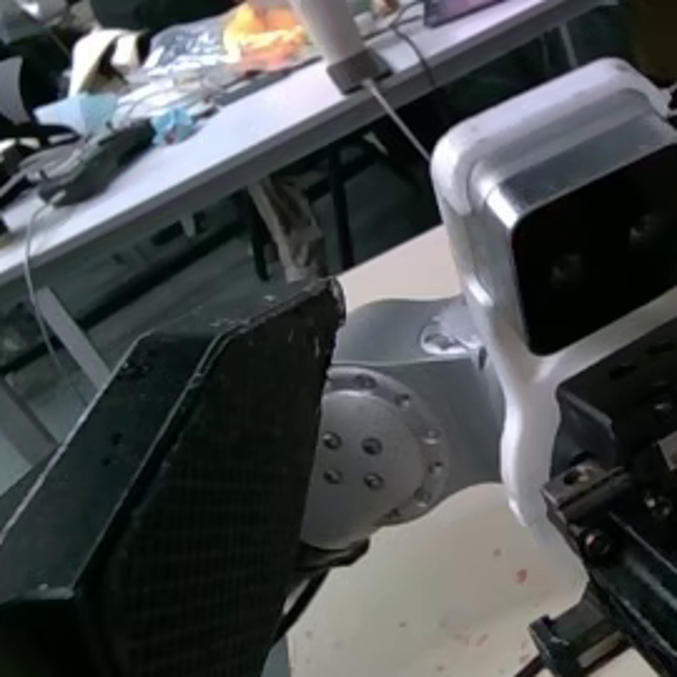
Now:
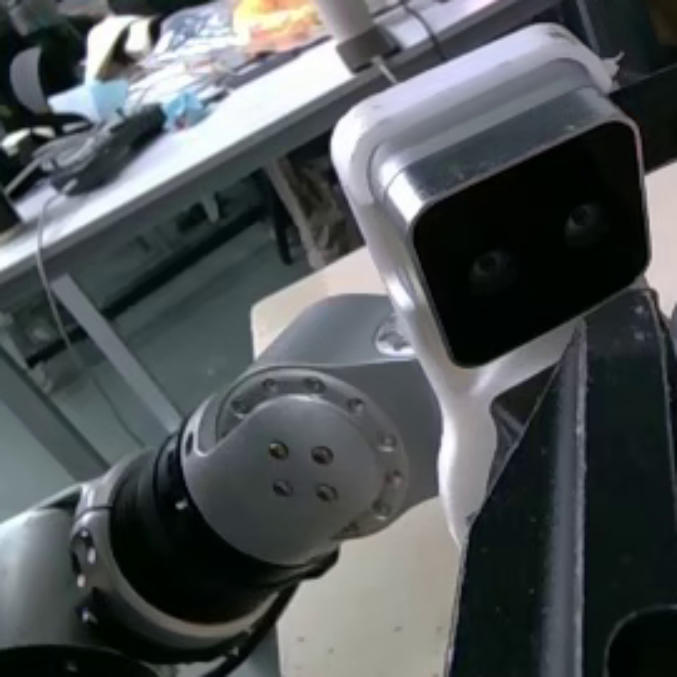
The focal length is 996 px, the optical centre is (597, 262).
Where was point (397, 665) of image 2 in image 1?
[403, 660]
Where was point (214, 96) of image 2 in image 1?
[203, 112]
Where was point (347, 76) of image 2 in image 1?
[339, 97]
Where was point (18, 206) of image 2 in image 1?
[5, 216]
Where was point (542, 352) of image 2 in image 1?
[588, 360]
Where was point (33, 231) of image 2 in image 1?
[21, 241]
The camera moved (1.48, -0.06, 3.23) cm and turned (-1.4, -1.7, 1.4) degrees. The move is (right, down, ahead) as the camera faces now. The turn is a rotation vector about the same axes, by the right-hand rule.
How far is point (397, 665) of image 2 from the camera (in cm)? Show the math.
In image 1: (403, 660)
Lens distortion: small
Without the rotation = (403, 660) rotated by (1.4, 1.7, -1.4) degrees = (444, 634)
Shift in x = 444 − 397 = 47 px
Pixels from centre = 444 − 597 = -153 px
Depth = (focal length × move right − pixels from centre × move ahead) ÷ shift = (996 × 1.48 − (-153) × 3.23) ÷ 47 = (1474.08 − (-494.19)) ÷ 47 = 1968.27 ÷ 47 = 41.9 cm
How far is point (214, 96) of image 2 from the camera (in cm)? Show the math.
In image 1: (203, 112)
Lens distortion: small
Without the rotation = (203, 112) rotated by (1.4, 1.7, -1.4) degrees = (232, 98)
Shift in x = 232 − 214 = 18 px
Pixels from centre = 232 − 597 = -365 px
Depth = (focal length × move right − pixels from centre × move ahead) ÷ shift = (996 × 1.48 − (-365) × 3.23) ÷ 18 = (1474.08 − (-1178.95)) ÷ 18 = 2653.03 ÷ 18 = 147.4 cm
